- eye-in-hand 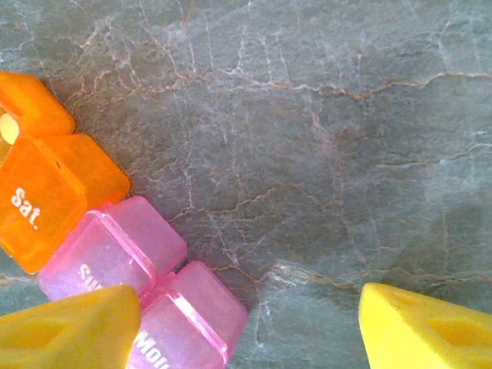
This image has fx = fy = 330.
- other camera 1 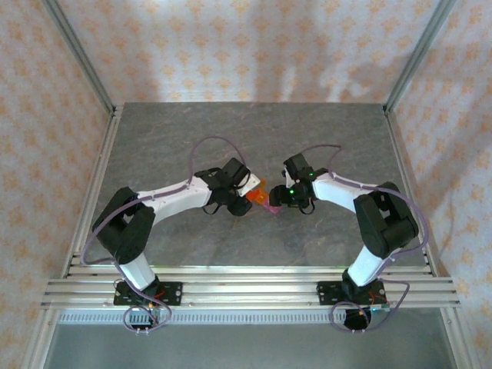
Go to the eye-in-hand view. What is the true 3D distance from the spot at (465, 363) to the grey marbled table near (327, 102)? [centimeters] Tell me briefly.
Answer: Somewhere around 6.2 cm.
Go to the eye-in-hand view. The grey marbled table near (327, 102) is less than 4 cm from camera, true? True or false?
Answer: False
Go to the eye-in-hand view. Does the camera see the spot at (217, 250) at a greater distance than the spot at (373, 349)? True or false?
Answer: True
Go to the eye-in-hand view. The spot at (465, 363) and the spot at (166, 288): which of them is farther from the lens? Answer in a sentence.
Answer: The spot at (166, 288) is deeper.
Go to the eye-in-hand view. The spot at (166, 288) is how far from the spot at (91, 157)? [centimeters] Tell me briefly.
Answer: About 4.8 cm, straight-line.
